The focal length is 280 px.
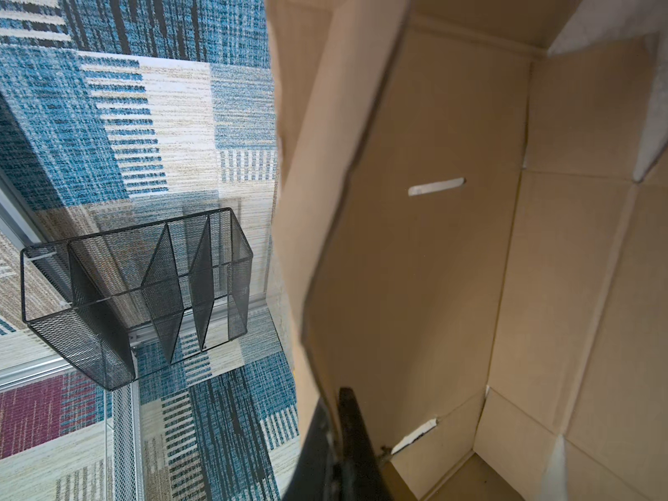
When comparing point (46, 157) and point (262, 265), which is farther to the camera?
point (262, 265)

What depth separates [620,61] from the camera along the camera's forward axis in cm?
12.0

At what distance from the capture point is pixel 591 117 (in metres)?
0.13

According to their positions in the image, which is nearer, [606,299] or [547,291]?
[606,299]

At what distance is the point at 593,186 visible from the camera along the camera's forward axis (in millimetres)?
138

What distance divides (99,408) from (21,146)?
0.58m

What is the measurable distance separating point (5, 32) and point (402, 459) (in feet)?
1.74

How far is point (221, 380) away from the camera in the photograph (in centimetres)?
75.9

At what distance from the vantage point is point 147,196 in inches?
19.67

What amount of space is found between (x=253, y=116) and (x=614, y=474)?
0.54 metres

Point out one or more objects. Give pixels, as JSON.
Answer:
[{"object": "paper box", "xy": [417, 259]}]

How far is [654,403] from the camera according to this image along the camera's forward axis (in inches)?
5.29

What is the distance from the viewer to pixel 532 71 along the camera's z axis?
147 mm

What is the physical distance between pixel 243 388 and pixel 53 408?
1.341 ft

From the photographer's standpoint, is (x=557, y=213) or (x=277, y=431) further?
(x=277, y=431)

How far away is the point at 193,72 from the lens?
395 millimetres

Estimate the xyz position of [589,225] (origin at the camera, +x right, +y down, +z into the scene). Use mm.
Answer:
(131, -12, 143)

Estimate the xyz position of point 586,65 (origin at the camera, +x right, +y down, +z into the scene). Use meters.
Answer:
(0.118, -0.081, 0.129)
